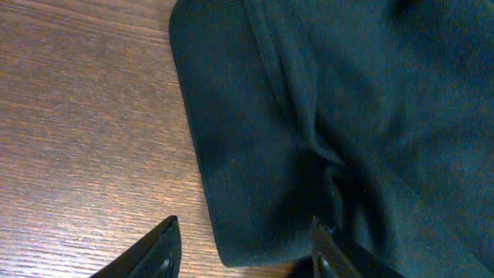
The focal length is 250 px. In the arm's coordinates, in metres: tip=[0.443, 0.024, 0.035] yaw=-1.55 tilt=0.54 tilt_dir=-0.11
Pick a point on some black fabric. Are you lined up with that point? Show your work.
Black fabric: at (336, 88)
Going straight down, the gripper lands at: (239, 206)
Gap right in the picture: about 0.057 m
Gap up in the picture: about 0.069 m
Picture right, in the arm's axes = (cos(yaw), sin(yaw)) = (cos(-1.55), sin(-1.55)) = (0.021, -1.000)
Picture up, in the arm's axes = (-sin(yaw), cos(yaw)) = (1.000, 0.021)
Move = gap right * picture right + gap up * picture up = 0.057 * (0.021, -1.000) + 0.069 * (1.000, 0.021) = (0.070, -0.056) m
Goal = tip + move = (0.443, 0.024) + (0.070, -0.056) = (0.513, -0.032) m
Length of the move = sqrt(0.070^2 + (-0.056)^2) = 0.090 m
Lined up (within 0.02 m)? 0.090 >= 0.02, so no
